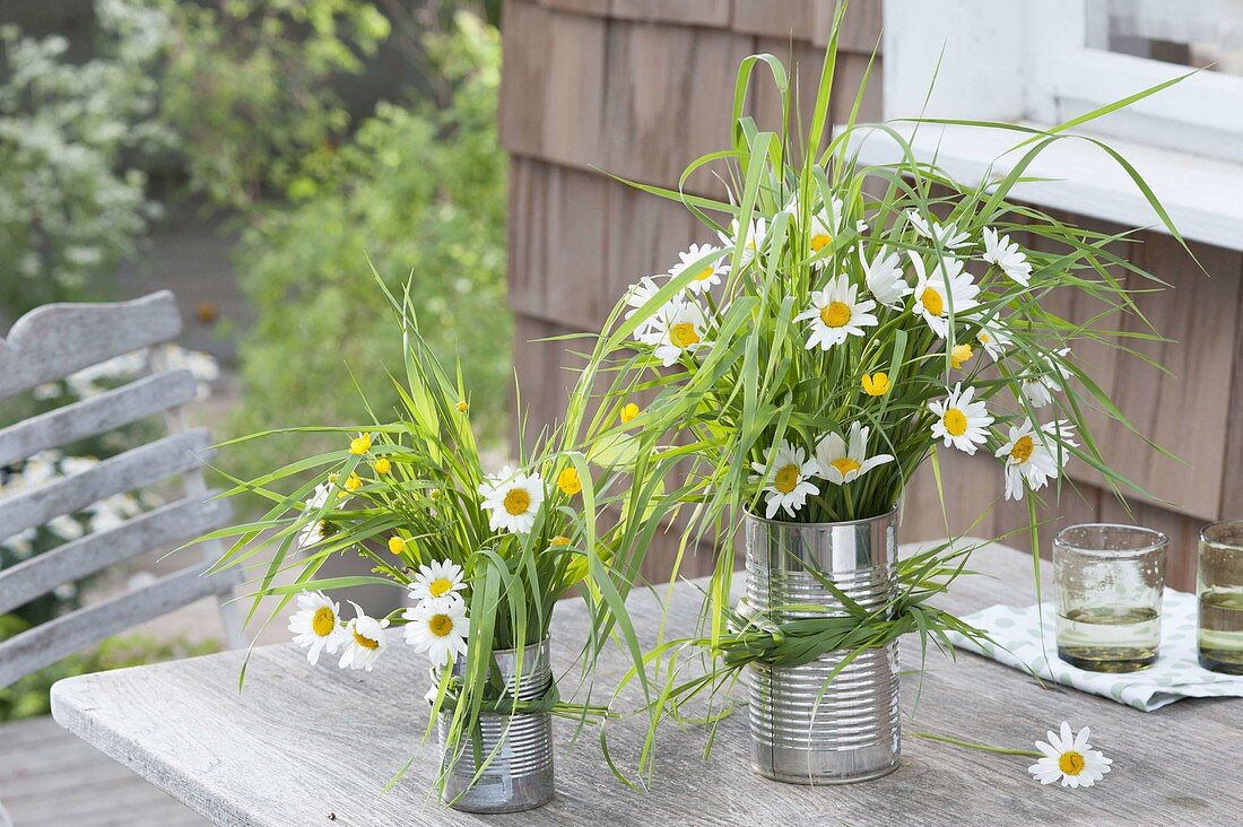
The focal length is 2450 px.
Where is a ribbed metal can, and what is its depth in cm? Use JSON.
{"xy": [805, 694], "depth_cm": 155.4}
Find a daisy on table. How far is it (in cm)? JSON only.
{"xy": [1069, 759], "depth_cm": 157.4}
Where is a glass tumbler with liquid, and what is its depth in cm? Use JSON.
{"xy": [1109, 595], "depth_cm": 173.6}
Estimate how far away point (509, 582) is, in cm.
147.8
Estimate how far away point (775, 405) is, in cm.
152.1
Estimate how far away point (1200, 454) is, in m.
2.153
